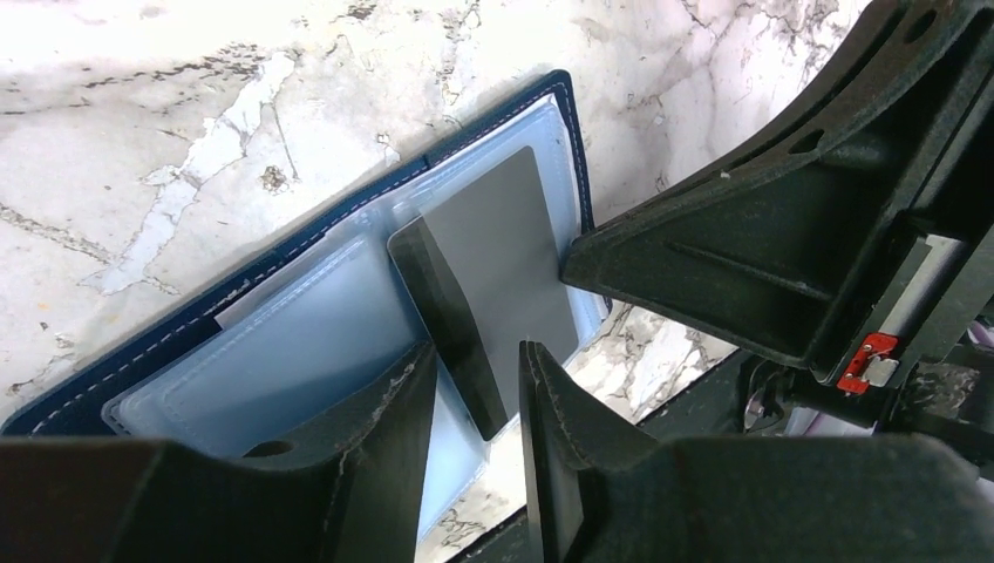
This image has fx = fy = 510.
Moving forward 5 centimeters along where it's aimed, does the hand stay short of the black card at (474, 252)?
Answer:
no
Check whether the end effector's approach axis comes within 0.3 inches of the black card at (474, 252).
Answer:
no
